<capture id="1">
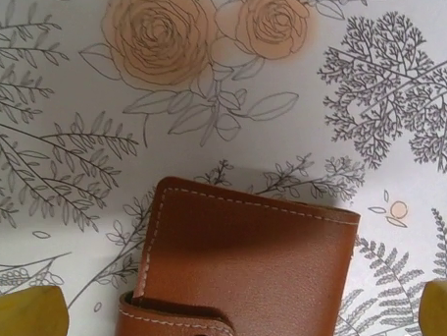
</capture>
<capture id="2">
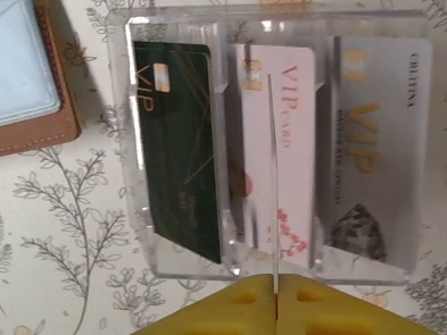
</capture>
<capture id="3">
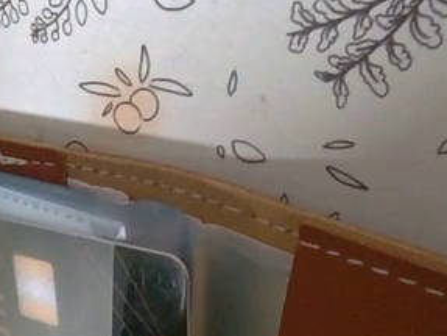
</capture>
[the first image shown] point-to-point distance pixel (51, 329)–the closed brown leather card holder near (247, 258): 2.5 inches.
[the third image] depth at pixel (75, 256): 3.5 inches.
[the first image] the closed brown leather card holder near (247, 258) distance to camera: 5.1 inches.
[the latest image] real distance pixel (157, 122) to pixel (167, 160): 0.2 inches.
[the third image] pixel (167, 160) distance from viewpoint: 3.7 inches.
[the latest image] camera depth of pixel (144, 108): 3.7 inches.
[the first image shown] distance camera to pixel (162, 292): 5.0 inches.
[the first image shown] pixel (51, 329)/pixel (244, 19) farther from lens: Pixel (244, 19).
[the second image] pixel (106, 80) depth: 8.0 inches.
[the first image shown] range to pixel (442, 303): 3.3 inches.
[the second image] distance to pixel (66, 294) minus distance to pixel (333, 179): 2.9 inches.
